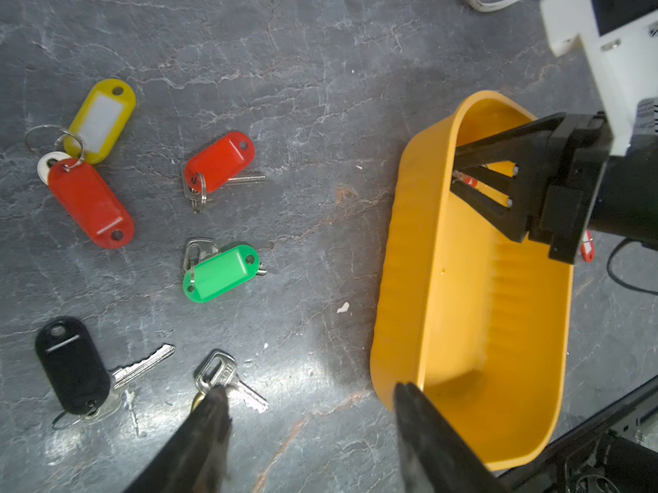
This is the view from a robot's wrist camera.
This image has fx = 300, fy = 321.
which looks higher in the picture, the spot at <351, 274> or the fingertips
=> The spot at <351, 274> is higher in the picture.
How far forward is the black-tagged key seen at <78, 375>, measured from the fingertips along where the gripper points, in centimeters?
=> Roughly 4.5 cm.
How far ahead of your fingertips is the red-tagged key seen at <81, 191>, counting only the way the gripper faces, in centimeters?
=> Approximately 8.4 cm.
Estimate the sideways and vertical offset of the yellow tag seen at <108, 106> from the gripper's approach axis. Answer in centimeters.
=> The in-plane displacement from the gripper axis to the yellow tag seen at <108, 106> amounts to 11.0 cm to the left and 6.7 cm up.
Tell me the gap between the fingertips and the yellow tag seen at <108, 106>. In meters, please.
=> Distance is 0.171 m.
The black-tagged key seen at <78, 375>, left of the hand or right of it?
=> Left, judging by the image.
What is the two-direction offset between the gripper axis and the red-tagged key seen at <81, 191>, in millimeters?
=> The in-plane displacement from the gripper axis to the red-tagged key seen at <81, 191> amounts to 118 mm to the left and 32 mm up.
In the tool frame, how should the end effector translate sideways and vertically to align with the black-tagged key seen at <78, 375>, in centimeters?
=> It's 12.2 cm to the left and 4.9 cm down.
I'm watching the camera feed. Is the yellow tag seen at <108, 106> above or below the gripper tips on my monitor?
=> In the image, the yellow tag seen at <108, 106> is above the gripper tips.
